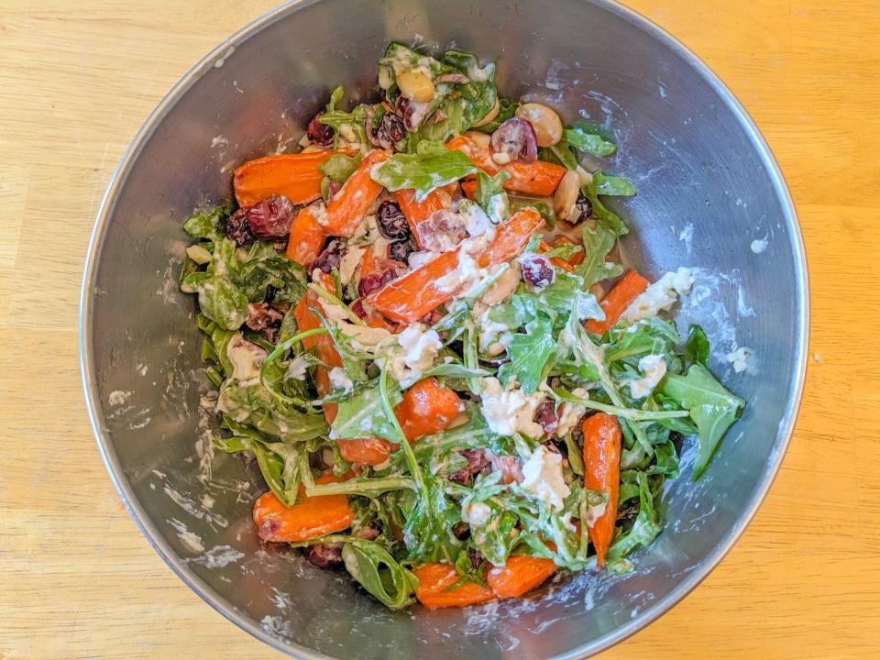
how far away is the salad in bowl from the camera in this shot
(in inches) No need to be exact. Reply in plain English.
Answer: Looks like 13 inches.
What distance is the carrot with charred edge located at x=324, y=384 from the camera at? (in inches) No need to be exact. Reply in plain English.
Answer: 13 inches.
Check: the arugula leaf located at x=704, y=409 nearer than 5 inches to camera? Reply YES or NO.
Answer: NO
What distance separates the roasted carrot piece located at x=425, y=278 from the camera? (in inches) No need to be exact. Reply in plain English.
Answer: Somewhere near 13 inches.
